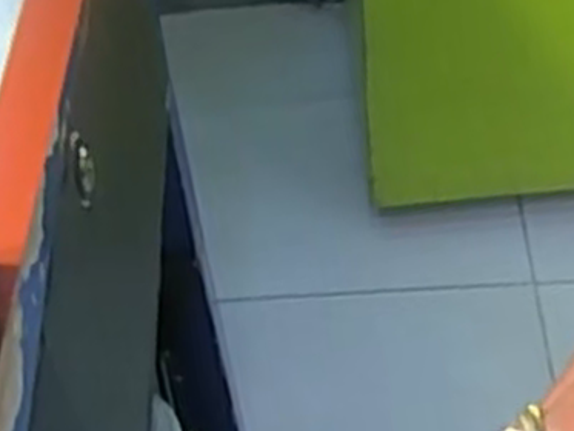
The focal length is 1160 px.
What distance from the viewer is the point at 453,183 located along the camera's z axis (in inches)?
54.64

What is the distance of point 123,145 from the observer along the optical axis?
0.692 m

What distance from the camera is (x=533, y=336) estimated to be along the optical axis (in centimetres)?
145.1

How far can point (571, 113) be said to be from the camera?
1.330 metres

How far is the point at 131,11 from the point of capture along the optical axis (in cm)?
69.2

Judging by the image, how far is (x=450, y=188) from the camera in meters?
1.390

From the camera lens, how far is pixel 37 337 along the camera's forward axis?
0.401 meters

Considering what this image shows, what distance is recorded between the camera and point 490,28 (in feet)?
4.007

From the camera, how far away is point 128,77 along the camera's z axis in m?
0.698

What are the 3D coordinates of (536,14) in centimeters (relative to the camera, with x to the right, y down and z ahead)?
(25.5, -20.6, 121.5)

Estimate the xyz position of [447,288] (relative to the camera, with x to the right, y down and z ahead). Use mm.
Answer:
(190, 88, 1395)
